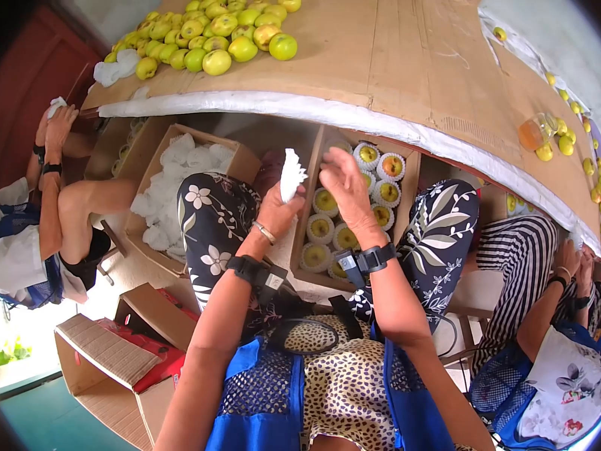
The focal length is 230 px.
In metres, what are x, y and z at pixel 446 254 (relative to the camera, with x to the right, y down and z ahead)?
(0.224, 0.043, 0.301)

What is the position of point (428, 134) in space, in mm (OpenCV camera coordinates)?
(237, -174, 360)

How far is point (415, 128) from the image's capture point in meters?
0.364

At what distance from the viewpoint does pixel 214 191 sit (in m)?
0.349

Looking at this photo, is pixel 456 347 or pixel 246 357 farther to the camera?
pixel 456 347

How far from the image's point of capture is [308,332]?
1.064 ft

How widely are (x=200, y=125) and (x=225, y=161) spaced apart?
33.8cm

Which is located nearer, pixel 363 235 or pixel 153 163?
pixel 363 235

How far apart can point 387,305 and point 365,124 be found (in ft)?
1.024

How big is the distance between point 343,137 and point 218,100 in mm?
371

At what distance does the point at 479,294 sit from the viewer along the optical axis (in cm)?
67.8

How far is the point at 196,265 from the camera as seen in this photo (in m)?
0.344

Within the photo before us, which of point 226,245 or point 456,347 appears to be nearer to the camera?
point 226,245

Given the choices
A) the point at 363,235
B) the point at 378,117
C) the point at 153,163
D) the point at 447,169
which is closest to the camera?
the point at 363,235

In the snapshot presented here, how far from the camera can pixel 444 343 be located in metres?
0.682

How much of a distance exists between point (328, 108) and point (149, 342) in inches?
29.60

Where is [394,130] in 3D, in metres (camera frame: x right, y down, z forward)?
(0.170, -0.176, 0.372)

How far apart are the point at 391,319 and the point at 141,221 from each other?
71.6cm

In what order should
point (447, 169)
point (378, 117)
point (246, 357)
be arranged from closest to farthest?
point (246, 357) → point (378, 117) → point (447, 169)

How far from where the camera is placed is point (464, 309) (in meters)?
0.673

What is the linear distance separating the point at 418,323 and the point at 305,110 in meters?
0.412

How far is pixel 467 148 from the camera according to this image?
1.140ft

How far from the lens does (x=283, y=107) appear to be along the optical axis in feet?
1.304
